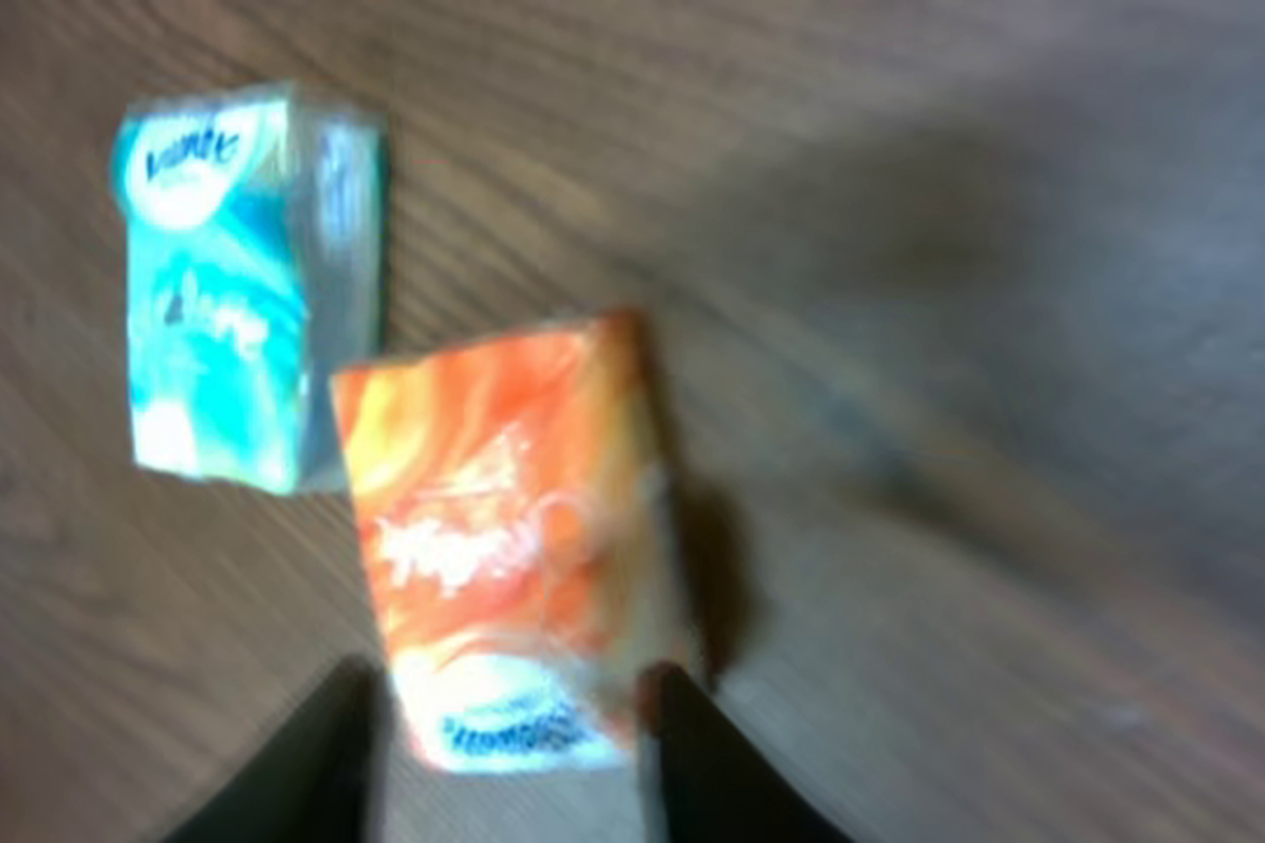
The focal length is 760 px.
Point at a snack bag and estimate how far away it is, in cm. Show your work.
Pixel: (504, 471)
Edge pixels: (480, 343), (559, 765)
Size in the image = sqrt((559 - 480)^2 + (765 - 343)^2) = 429 px
True size: about 6.9 cm
Distance from the camera = focal length * true size / size in the image = 760 * 6.9 / 429 = 12.2 cm
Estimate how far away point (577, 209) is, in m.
0.140
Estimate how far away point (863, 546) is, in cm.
12.3
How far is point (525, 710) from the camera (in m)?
0.123
